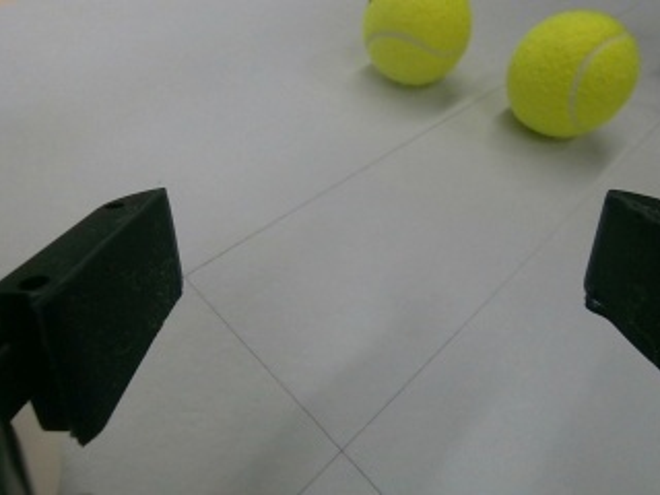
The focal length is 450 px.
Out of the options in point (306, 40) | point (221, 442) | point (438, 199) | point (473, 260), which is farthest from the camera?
point (306, 40)

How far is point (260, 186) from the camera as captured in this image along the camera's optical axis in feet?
0.707

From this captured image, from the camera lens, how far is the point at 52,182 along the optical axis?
0.683 ft

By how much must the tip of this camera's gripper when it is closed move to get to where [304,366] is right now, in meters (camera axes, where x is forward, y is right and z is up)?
(0.048, -0.019, -0.046)

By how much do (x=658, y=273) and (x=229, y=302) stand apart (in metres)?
0.137

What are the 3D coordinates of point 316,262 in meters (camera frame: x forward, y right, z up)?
(0.187, -0.005, -0.006)

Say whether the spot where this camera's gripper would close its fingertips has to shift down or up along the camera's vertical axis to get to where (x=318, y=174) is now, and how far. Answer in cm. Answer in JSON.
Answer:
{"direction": "up", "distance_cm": 3.2}

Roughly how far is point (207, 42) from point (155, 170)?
135 millimetres

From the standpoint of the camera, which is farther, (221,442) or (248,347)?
(248,347)

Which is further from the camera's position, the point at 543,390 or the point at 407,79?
the point at 407,79

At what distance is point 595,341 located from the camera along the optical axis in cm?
16.8

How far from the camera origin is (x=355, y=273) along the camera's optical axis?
0.604 feet

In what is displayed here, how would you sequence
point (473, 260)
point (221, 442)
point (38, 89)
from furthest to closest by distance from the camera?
point (38, 89), point (473, 260), point (221, 442)

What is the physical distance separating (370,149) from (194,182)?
9.2 centimetres

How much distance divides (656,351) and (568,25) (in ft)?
0.678

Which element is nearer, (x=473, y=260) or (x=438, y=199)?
(x=473, y=260)

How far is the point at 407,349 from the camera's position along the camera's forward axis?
0.162 metres

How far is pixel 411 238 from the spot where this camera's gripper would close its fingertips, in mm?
96

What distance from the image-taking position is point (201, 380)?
15.0cm

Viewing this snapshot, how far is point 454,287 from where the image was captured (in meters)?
0.182

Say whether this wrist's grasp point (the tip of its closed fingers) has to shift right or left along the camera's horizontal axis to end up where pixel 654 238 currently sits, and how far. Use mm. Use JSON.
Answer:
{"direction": "right", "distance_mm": 45}

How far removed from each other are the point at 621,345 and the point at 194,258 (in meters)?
0.173

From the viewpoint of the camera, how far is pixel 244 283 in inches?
7.00

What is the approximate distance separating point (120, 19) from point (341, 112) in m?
0.183

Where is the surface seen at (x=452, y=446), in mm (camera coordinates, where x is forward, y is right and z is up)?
(140, 39, -63)

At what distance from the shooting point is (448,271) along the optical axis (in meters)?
0.188

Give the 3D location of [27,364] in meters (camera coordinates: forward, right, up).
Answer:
(0.063, -0.041, -0.016)
